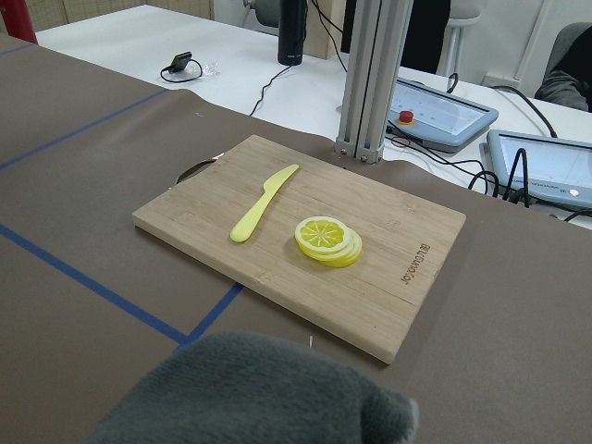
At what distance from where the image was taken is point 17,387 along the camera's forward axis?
0.347 meters

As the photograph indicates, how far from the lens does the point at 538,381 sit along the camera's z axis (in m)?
0.376

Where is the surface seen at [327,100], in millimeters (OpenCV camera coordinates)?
(76, -295, 1050)

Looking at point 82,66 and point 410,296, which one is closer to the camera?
point 410,296

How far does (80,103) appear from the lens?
2.413 ft

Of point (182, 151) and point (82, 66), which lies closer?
point (182, 151)

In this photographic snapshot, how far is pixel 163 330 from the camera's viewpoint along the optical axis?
1.297 ft

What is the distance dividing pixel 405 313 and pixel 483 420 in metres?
0.107

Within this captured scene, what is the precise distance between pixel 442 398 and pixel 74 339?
1.068ft

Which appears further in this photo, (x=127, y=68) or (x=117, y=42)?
(x=117, y=42)

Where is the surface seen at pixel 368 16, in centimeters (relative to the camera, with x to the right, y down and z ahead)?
(8.6, -24.7, 51.6)

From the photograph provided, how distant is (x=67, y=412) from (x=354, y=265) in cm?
28.6

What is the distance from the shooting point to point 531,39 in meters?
2.164

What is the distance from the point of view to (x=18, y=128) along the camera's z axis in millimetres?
661

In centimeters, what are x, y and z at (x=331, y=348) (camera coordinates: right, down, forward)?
(3.1, 11.7, 39.0)

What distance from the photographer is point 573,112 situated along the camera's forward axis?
3.469ft

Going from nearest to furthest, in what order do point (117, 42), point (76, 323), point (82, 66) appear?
point (76, 323) < point (82, 66) < point (117, 42)

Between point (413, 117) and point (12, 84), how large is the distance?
0.770 m

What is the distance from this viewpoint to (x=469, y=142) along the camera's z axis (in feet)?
2.977

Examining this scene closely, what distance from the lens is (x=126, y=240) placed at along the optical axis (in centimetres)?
48.4

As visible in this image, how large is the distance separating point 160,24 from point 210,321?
4.351 feet

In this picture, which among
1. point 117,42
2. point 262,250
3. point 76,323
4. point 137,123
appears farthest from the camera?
point 117,42

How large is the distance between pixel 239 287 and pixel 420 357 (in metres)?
0.188
